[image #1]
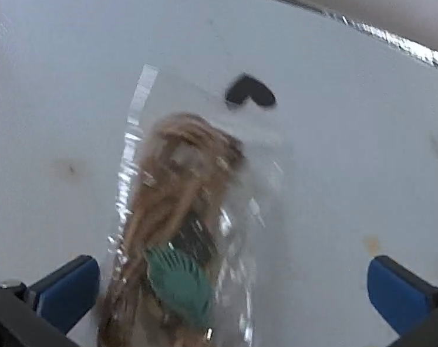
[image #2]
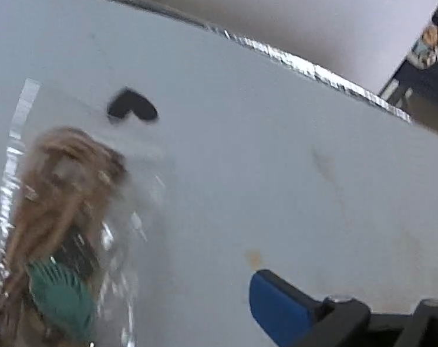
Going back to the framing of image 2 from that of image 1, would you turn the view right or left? right
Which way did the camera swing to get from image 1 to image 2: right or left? right
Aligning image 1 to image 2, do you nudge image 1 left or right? left
